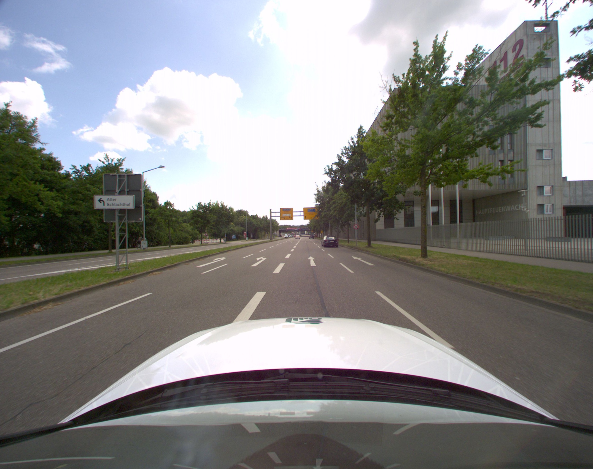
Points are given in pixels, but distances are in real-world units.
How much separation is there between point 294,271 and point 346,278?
7.66 feet

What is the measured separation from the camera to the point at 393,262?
40.0 ft

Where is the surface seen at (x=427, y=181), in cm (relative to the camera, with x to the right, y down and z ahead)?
(824, -331, 1440)

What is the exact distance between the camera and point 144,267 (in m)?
9.40

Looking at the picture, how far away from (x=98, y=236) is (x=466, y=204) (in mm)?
58396

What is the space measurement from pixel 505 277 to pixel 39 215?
34.5 metres

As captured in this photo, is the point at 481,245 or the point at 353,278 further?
the point at 481,245

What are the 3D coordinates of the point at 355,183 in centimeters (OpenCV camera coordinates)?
(517, -463, 2074)

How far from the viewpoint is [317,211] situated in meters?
54.9

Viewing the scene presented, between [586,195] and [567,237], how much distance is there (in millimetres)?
33157

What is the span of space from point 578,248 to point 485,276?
8597 millimetres

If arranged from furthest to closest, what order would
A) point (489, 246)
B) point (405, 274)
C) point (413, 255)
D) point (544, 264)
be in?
1. point (489, 246)
2. point (413, 255)
3. point (544, 264)
4. point (405, 274)

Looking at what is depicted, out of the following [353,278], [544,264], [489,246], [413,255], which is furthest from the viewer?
[489,246]

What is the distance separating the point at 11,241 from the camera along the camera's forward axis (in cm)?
2411

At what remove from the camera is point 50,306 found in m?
4.66

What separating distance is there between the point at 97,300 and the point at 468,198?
164 feet

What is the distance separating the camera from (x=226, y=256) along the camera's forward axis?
15937mm

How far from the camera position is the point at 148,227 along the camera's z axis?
3711 centimetres

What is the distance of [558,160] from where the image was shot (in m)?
30.7

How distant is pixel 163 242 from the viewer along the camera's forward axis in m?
44.3

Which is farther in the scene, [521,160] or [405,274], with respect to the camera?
[521,160]

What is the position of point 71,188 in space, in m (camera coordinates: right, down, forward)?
(-21.74, -4.22, 21.10)

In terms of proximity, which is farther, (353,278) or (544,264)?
(544,264)
